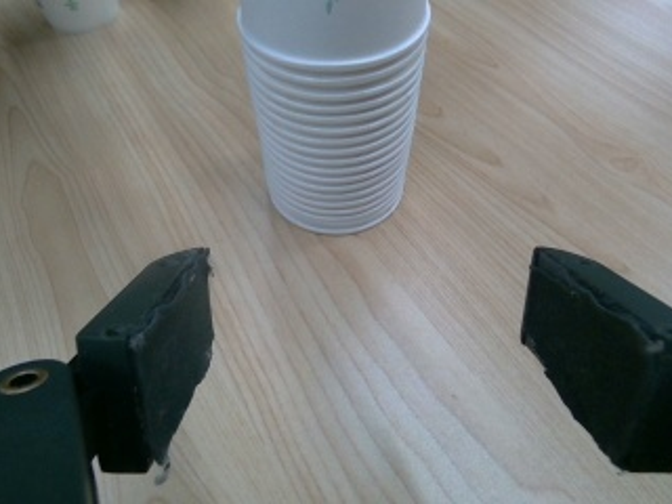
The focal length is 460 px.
1. If I'm looking through this camera, how far away is the surface at column 202, row 326 in m?
0.09 meters
2. Range to the surface at column 297, row 439 in m?
0.17 meters
3. Which is further off, the surface at column 444, row 213 or the surface at column 595, row 274?
The surface at column 444, row 213
4. Is the surface at column 106, row 326 more in the foreground than the surface at column 612, row 166? Reply YES or NO.
YES
